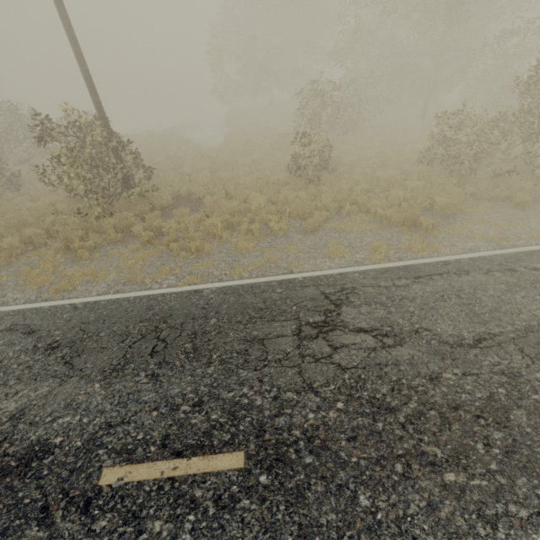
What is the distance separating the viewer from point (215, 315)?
17.8 ft

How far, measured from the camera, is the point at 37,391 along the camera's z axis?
14.2ft

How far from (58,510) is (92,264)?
610 centimetres

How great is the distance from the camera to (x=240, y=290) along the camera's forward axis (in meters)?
6.04

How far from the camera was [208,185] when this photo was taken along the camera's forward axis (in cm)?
1185

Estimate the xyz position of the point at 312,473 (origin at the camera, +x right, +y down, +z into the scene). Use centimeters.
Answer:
(50, 240, 317)

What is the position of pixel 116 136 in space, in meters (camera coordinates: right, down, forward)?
(-5.23, -4.57, 9.22)

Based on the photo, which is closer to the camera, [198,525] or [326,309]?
[198,525]

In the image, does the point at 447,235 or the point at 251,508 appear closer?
the point at 251,508

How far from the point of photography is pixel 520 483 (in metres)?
2.96

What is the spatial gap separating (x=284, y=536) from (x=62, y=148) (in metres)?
11.7

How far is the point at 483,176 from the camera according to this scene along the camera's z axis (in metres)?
9.19

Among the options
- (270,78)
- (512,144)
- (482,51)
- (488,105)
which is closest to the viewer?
(512,144)

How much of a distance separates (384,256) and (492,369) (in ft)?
10.7

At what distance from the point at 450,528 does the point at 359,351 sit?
2168mm

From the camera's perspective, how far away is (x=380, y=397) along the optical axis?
381 cm

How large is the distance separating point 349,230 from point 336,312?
362 cm

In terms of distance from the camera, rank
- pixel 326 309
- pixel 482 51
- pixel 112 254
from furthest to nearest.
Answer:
pixel 482 51, pixel 112 254, pixel 326 309

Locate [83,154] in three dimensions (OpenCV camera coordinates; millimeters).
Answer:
(-6417, -3972, 9312)

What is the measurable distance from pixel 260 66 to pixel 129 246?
76.8ft

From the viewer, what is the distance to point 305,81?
27484 millimetres

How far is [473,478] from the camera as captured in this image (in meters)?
3.02
